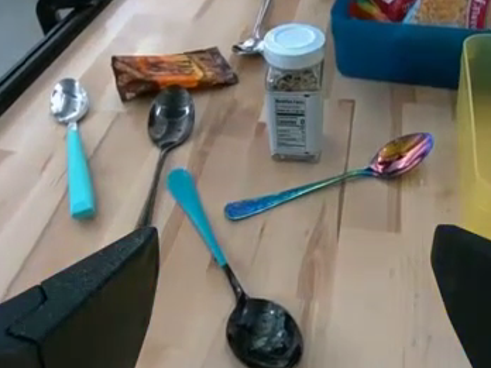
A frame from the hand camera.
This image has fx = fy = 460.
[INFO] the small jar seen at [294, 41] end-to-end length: 11.0cm.
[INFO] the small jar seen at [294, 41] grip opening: 4.2cm.
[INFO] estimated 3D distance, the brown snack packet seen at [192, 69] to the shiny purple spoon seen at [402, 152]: 24.3cm.
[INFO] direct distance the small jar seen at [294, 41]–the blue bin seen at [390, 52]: 15.0cm.
